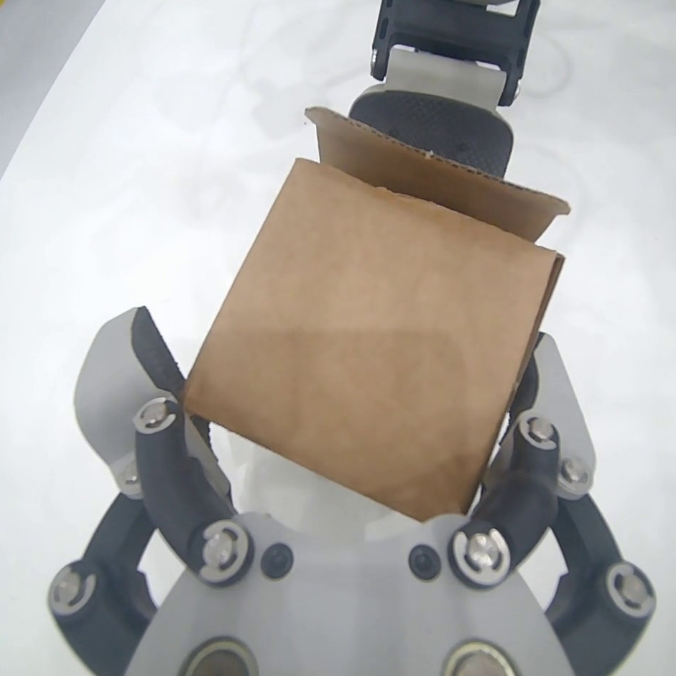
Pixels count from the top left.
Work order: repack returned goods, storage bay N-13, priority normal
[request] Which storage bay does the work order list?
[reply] N-13
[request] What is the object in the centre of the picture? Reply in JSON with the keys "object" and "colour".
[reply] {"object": "cardboard box", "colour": "brown"}
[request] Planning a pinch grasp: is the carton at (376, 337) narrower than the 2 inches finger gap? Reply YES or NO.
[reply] NO
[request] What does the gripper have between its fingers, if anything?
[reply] A brown cardboard box
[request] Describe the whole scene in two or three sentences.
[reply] A grey and black robotic gripper with three fingers surrounds a plain brown cardboard box, which sits at an angle with a flap sticking up at its far side. The background is a mostly plain white surface, with a grey area in the top left corner.
